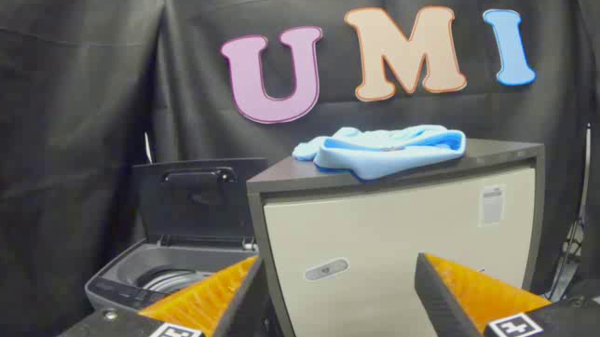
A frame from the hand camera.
Operator: Which is at a greater distance from the camera, the washing machine at 165,272 or the cream cabinet at 393,290?
Robot: the washing machine
Operator: How much distance lies between the washing machine at 165,272 and the cream cabinet at 393,290, point to point? Give it in millimeters.
Robot: 518 mm
Operator: What distance is the surface at 396,78 from the camera at? Give it in millimeters.
Robot: 758 mm
Operator: Depth to the surface at 497,152, please. Give it in millimeters.
Robot: 331 mm
Operator: which one closer to camera, the surface at 266,180 or the surface at 250,109?
Robot: the surface at 266,180
Operator: how far is it the surface at 250,109 to the surface at 266,180
Give it in millimeters.
Robot: 549 mm
Operator: Which sits closer to the camera, the surface at 238,44 or the surface at 434,246, in this frame?
Robot: the surface at 434,246
Operator: distance from camera to the surface at 188,56? Give it in millimeters.
Robot: 847 mm
